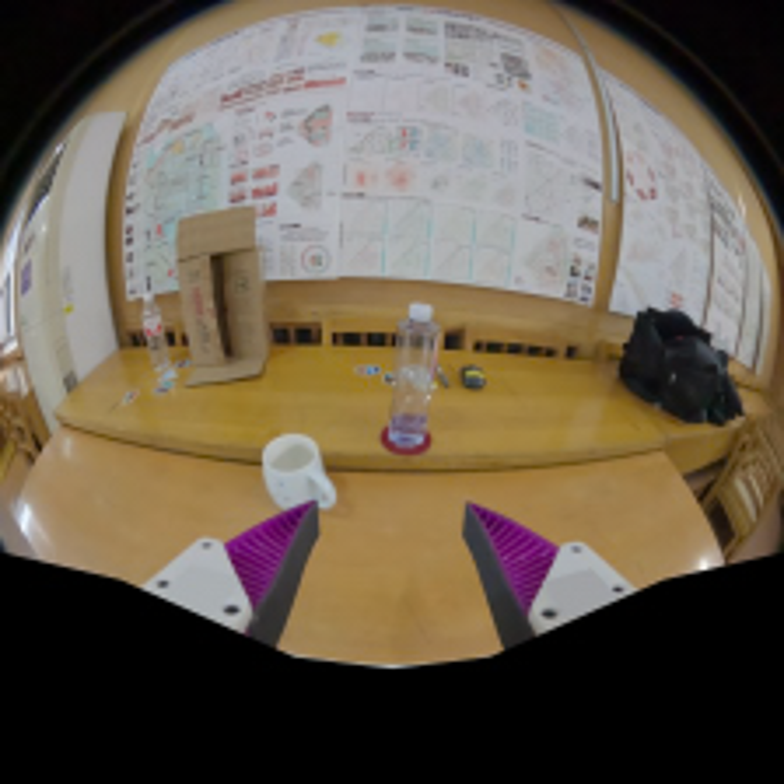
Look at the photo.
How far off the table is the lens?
~15.8 in
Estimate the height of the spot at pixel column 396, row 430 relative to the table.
~3.0 in
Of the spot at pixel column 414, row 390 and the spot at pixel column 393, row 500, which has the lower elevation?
the spot at pixel column 393, row 500
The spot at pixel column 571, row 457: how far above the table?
~0.9 in
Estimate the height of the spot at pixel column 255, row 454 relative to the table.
~1.1 in
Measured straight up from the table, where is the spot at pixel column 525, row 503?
~0.0 in
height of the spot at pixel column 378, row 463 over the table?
~0.8 in
